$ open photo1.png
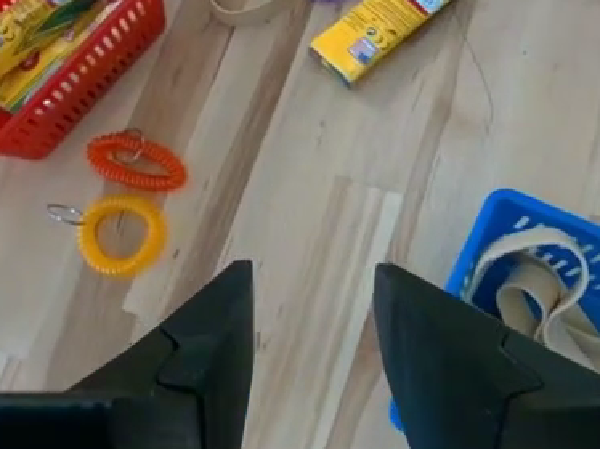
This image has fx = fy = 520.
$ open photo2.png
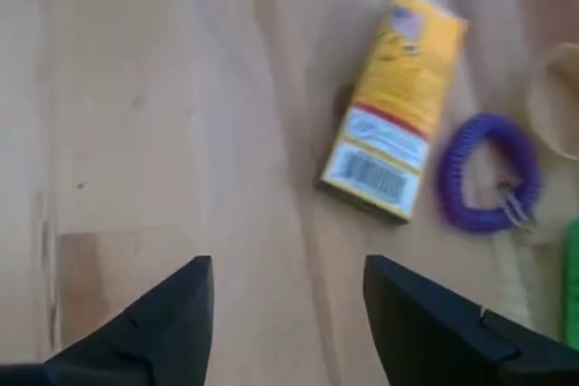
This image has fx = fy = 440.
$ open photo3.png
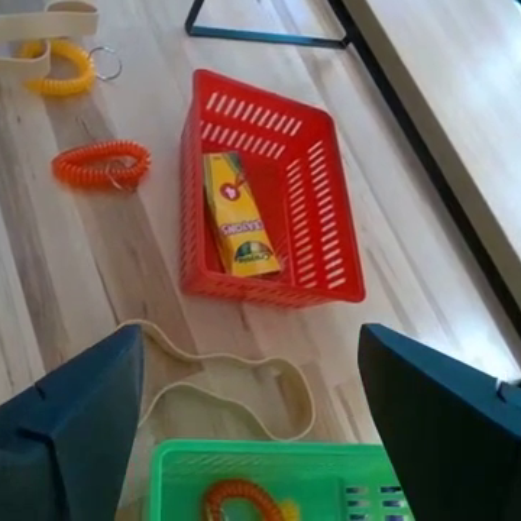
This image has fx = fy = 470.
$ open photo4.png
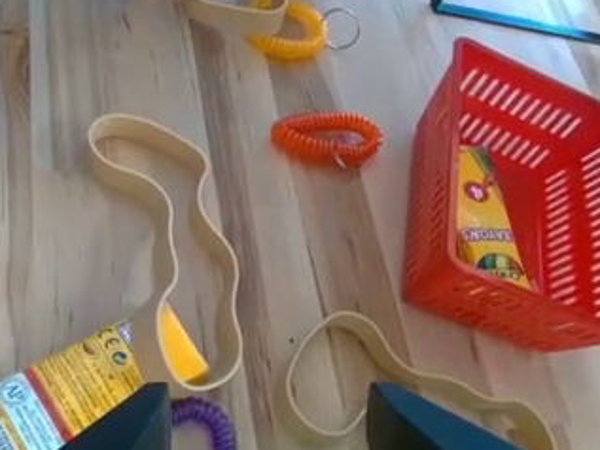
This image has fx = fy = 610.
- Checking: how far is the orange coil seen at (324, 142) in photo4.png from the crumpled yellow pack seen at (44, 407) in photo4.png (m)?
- about 0.205m
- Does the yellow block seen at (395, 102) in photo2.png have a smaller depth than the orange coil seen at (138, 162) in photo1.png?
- yes
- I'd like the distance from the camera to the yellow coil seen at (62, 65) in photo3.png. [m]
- about 0.334m
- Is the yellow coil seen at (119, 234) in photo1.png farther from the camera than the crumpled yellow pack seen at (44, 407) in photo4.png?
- yes
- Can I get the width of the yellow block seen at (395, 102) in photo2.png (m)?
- about 0.036m
